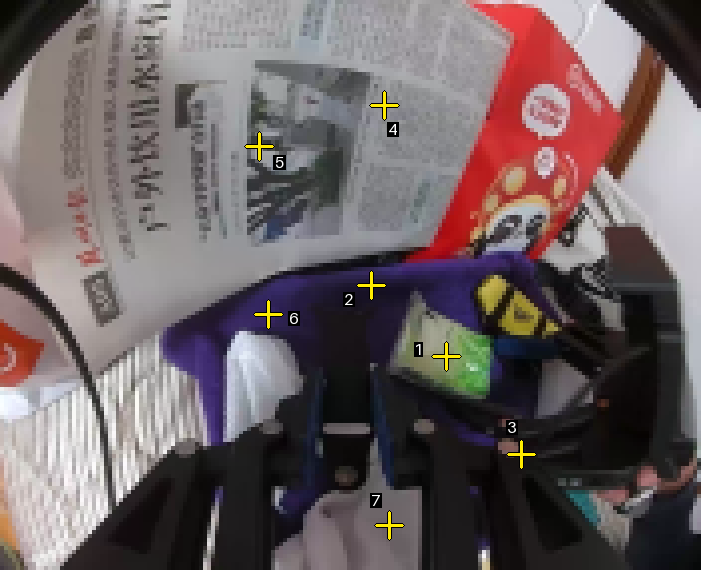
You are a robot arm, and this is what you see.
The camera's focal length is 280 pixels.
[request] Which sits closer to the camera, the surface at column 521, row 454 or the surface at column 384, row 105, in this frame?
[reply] the surface at column 521, row 454
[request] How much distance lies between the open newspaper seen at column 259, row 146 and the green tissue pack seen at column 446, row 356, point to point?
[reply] 17.4 cm
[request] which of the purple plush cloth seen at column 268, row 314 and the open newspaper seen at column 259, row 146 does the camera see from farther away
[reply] the purple plush cloth
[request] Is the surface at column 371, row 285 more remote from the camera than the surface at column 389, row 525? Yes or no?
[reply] yes
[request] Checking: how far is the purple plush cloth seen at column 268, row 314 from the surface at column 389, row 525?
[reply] 14.4 cm
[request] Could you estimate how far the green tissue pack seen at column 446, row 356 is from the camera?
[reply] 18.2 cm
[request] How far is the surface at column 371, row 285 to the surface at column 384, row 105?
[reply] 12.7 cm
